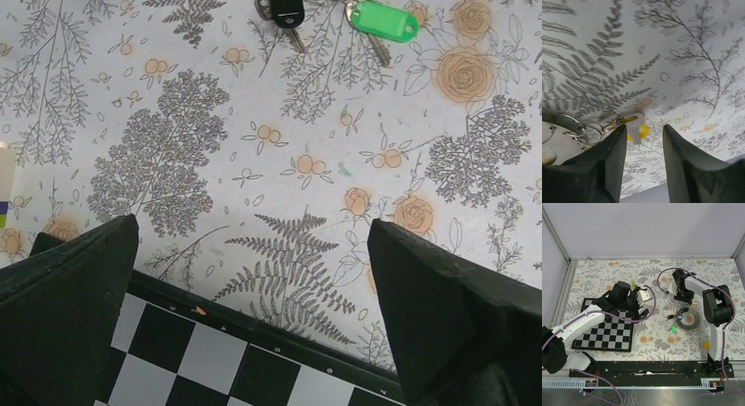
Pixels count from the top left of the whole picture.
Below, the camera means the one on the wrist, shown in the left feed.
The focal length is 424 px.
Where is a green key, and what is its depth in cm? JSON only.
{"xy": [385, 21], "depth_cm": 29.5}
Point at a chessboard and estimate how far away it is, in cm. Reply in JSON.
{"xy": [232, 365], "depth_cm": 27.0}
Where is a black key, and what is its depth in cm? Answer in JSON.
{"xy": [287, 4], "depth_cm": 29.3}
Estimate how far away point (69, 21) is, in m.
0.32
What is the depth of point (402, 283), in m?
0.12
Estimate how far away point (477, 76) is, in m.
0.29
